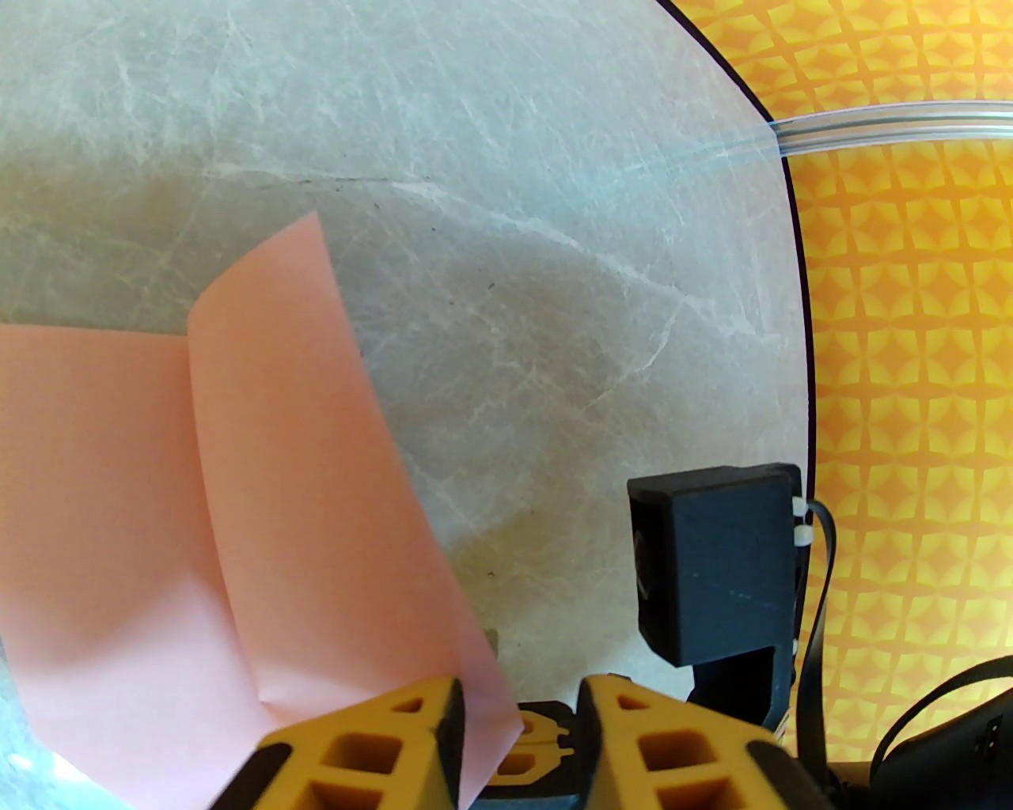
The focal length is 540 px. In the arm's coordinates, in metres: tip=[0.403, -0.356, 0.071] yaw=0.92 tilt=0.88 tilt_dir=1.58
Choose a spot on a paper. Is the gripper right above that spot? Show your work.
Paper: at (226, 566)
Spot straight below the gripper: (474, 669)
Offset right in the image ≈ -0.030 m
Offset up in the image ≈ 0.013 m
Image right, in the arm's axes = (cos(yaw), sin(yaw)) = (cos(0.92), sin(0.92)) = (0.606, 0.796)
Image up, in the arm's axes = (-sin(yaw), cos(yaw)) = (-0.796, 0.606)
Move = offset right * image right + offset up * image up = -0.030 * (0.606, 0.796) + 0.013 * (-0.796, 0.606) = (-0.029, -0.016) m
Goal = tip + move = (0.403, -0.356) + (-0.029, -0.016) = (0.374, -0.372) m
Distance to move = sqrt((-0.029)^2 + (-0.016)^2) = 0.033 m
Lined up (within 0.02 m)? 0.033 >= 0.02, so no
